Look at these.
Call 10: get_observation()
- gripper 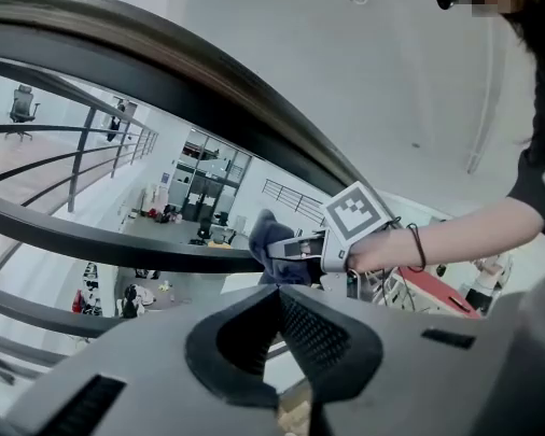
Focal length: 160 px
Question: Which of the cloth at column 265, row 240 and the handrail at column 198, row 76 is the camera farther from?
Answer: cloth

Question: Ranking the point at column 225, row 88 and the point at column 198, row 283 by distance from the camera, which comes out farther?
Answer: point at column 198, row 283

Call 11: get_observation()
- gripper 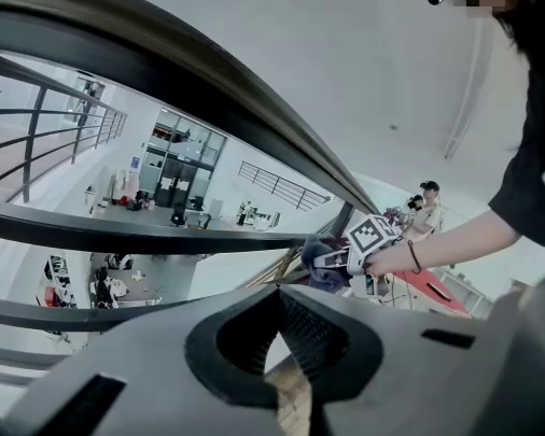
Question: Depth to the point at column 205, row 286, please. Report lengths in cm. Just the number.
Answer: 257.8

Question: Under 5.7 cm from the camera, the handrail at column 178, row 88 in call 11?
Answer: No.

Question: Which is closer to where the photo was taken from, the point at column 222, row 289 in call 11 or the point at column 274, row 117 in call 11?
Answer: point at column 274, row 117 in call 11

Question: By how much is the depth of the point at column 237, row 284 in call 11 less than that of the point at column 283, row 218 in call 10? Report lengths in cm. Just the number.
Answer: 515.1

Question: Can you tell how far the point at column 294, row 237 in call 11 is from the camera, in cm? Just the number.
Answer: 47.3

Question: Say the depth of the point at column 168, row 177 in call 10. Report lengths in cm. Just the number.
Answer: 681.7

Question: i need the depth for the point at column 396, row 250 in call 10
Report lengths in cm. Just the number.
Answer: 18.1

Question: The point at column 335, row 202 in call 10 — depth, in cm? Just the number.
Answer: 20.5

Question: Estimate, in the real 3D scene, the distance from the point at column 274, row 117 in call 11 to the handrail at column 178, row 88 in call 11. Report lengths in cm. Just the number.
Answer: 13.2

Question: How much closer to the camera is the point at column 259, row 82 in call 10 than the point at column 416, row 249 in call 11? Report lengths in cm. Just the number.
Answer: 9.7

